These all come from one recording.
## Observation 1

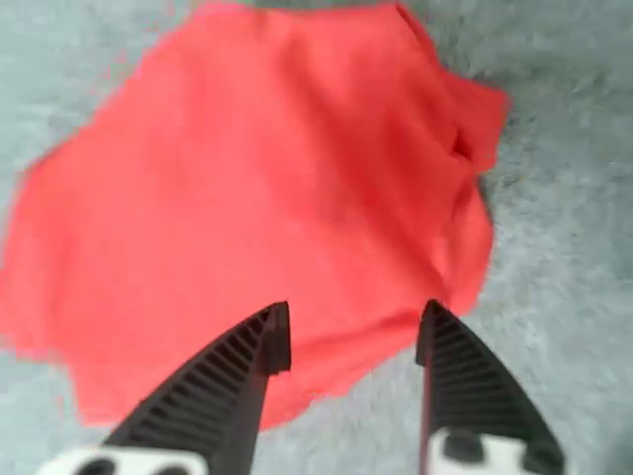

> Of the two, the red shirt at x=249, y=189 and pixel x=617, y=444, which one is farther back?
pixel x=617, y=444
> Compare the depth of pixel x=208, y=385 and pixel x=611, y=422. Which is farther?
pixel x=611, y=422
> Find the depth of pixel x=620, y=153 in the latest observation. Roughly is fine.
193 millimeters
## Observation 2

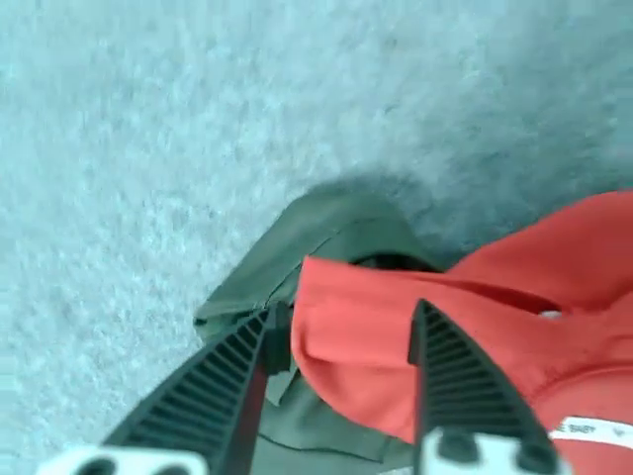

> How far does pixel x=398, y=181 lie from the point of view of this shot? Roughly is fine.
243 millimeters
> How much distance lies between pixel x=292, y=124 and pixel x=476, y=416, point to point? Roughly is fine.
208 millimeters
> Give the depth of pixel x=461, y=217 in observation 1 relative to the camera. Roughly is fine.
176 millimeters
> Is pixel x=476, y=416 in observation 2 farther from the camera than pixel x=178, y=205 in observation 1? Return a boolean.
false
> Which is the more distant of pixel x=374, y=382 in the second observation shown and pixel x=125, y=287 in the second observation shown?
pixel x=125, y=287 in the second observation shown
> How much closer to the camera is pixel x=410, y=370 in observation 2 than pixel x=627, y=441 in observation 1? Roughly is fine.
35 millimeters
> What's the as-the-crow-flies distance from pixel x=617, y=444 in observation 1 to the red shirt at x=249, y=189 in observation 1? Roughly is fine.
213 millimeters
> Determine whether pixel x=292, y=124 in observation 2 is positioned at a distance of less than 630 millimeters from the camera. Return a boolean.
true
